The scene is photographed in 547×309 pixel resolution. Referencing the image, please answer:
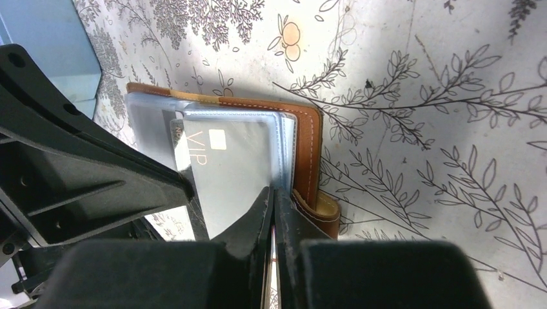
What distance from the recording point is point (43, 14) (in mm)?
311

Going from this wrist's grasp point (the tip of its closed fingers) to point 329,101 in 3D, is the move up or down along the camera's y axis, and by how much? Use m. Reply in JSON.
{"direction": "up", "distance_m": 0.043}

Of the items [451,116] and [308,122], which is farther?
[308,122]

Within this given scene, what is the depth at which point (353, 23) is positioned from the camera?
0.334ft

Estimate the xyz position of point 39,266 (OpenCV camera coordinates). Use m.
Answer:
(-0.298, 0.138, 0.348)

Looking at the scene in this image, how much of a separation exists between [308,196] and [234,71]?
0.08m

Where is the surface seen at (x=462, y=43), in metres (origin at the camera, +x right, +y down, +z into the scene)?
(0.055, -0.034, 0.081)

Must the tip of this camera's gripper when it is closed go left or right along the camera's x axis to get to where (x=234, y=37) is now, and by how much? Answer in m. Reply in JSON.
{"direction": "left", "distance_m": 0.022}

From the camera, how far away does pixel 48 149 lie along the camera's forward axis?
0.13 m

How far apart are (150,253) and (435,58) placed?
0.310ft

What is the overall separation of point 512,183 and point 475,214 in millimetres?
15

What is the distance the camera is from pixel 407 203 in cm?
10.9

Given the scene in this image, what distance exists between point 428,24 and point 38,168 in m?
0.19

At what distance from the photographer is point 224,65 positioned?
0.537 ft

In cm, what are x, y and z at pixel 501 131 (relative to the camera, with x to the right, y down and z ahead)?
(6.6, -0.8, 8.1)

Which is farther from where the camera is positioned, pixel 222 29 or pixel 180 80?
pixel 180 80

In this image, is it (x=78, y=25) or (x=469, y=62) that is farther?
(x=78, y=25)

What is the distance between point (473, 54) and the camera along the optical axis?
0.262 ft

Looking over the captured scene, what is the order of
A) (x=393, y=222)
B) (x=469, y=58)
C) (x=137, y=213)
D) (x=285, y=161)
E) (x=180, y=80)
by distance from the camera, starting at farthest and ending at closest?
(x=180, y=80) > (x=137, y=213) > (x=285, y=161) > (x=393, y=222) > (x=469, y=58)

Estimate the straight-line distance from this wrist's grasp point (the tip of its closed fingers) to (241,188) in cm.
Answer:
2.1

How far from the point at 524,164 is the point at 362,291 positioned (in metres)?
0.08

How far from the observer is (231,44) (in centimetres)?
15.4

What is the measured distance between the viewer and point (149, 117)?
7.08 inches

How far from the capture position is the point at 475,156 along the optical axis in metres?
0.09

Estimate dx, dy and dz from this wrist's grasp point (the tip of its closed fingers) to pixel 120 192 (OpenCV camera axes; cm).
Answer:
(-8.6, 0.1, 0.6)

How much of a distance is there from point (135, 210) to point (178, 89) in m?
0.10

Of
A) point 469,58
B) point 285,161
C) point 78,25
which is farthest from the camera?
point 78,25
